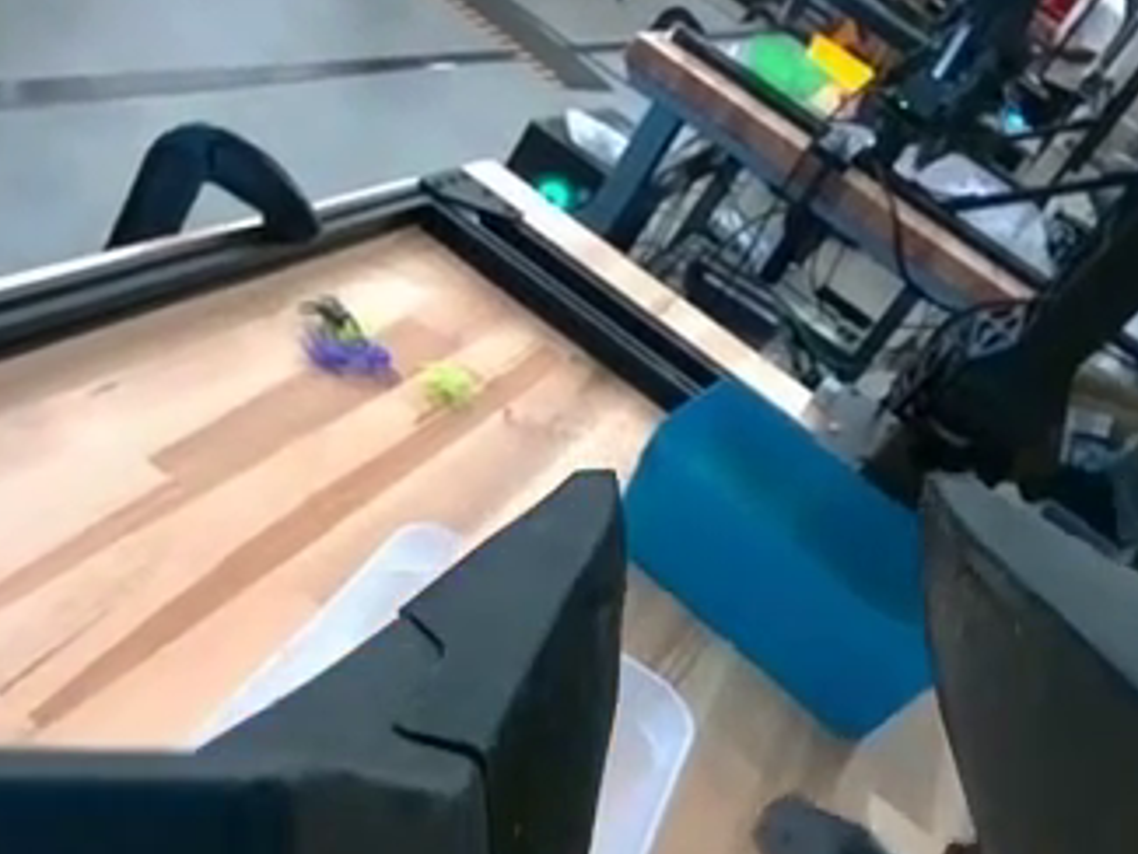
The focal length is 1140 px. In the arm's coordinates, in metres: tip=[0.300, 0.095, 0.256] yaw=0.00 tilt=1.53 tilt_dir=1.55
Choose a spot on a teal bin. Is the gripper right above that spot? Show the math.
Teal bin: pixel (768, 537)
Spot straight below the gripper: below the picture
Gap right in the picture ≈ 0.148 m
Gap up in the picture ≈ 0.373 m
Picture right, in the arm's axes = (cos(yaw), sin(yaw)) = (cos(0.00), sin(0.00)) = (1.000, 0.000)
Picture up, in the arm's axes = (-sin(yaw), cos(yaw)) = (0.000, 1.000)
Move = gap right × picture right + gap up × picture up = 0.148 × (1.000, 0.000) + 0.373 × (0.000, 1.000) = (0.148, 0.373) m
New position = tip + move = (0.300, 0.095) + (0.148, 0.373) = (0.448, 0.468) m
Distance to move = √(0.148² + 0.373²) = 0.401 m
Lined up (within 0.02 m)? 0.401 ≥ 0.02, so no
